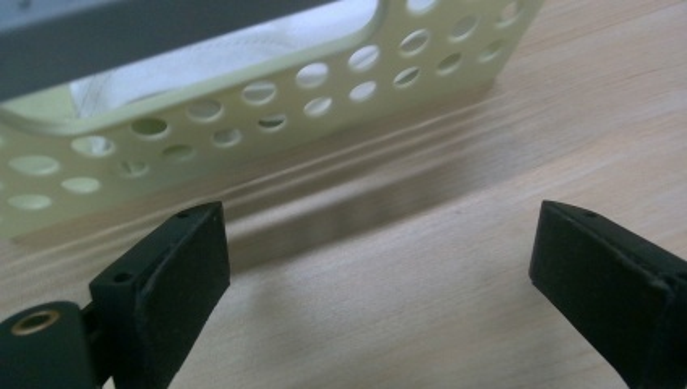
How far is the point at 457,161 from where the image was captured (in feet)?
0.423

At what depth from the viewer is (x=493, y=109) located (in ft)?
0.445

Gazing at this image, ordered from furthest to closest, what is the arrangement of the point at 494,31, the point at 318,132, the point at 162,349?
1. the point at 318,132
2. the point at 494,31
3. the point at 162,349

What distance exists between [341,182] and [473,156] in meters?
0.050

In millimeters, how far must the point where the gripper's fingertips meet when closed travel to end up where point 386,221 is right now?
10

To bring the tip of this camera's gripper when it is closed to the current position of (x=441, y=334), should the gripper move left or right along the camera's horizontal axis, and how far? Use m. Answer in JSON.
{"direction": "right", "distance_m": 0.021}

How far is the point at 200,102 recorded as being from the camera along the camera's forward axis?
92 millimetres

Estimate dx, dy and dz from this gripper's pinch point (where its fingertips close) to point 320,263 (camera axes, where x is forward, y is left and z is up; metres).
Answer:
(0.005, 0.018, -0.016)

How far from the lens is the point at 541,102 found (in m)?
0.136

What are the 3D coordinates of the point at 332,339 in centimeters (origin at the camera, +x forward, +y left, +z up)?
(11.0, 0.3, -4.5)

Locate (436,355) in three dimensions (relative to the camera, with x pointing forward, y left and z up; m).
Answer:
(0.107, -0.028, -0.049)

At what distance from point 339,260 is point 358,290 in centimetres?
1.2

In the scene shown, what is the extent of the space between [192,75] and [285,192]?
1.90 inches

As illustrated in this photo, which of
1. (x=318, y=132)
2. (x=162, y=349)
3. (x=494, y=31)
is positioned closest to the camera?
(x=162, y=349)

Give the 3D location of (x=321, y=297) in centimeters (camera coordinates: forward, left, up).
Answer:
(11.5, 0.7, -3.3)

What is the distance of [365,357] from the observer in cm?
10.8

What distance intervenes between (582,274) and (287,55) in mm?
85

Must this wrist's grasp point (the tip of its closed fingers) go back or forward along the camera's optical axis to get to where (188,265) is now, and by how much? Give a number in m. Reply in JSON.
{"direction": "back", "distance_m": 0.040}

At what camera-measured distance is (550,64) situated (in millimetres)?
141

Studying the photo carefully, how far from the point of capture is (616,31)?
145 mm

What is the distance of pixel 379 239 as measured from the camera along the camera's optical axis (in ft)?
0.395

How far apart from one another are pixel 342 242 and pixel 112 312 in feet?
0.240

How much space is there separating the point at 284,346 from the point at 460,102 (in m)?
0.109

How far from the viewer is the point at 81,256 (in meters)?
0.122

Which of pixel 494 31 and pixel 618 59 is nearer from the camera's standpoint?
pixel 494 31

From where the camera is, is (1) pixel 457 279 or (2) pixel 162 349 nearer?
(2) pixel 162 349

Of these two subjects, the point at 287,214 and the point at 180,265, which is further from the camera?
the point at 287,214
